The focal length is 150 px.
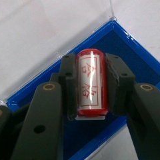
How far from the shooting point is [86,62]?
0.105m

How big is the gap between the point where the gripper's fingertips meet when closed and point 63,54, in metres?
0.060

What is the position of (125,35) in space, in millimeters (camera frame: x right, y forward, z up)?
(44, 139, 43)

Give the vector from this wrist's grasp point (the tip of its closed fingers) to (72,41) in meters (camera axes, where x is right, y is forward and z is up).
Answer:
(-0.013, 0.053, 0.038)

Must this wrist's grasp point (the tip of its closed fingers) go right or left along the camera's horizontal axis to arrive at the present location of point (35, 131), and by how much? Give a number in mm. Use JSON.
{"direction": "left", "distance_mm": 22}

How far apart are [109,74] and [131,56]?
0.047 metres

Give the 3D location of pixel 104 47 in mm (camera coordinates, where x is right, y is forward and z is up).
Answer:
(24, 140, 32)

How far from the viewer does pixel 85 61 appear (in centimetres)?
10.6

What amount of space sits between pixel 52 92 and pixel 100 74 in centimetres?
4.2

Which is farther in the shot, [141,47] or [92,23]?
[92,23]

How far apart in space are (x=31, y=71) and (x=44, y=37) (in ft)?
0.139

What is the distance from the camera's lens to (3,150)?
5.8cm

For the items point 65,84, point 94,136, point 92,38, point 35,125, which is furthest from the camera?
point 92,38

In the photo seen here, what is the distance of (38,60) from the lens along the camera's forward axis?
0.523 feet

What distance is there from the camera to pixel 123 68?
91 mm

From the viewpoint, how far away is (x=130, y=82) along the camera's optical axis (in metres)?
0.082

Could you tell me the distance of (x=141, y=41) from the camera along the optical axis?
0.153m

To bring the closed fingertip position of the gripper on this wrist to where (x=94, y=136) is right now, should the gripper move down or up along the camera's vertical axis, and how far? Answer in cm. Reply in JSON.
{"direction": "down", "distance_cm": 5.2}

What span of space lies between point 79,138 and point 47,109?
0.226ft

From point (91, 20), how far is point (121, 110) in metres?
0.117

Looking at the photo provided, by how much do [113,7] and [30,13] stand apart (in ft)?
0.327

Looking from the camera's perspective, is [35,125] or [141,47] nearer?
[35,125]

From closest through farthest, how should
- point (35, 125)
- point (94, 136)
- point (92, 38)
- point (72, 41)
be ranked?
point (35, 125) → point (94, 136) → point (92, 38) → point (72, 41)

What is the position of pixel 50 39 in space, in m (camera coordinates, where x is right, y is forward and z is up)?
(-0.033, 0.164, 0.046)

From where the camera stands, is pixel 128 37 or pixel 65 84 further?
pixel 128 37

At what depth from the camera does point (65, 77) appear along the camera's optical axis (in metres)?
0.084

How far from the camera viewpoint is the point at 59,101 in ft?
0.226
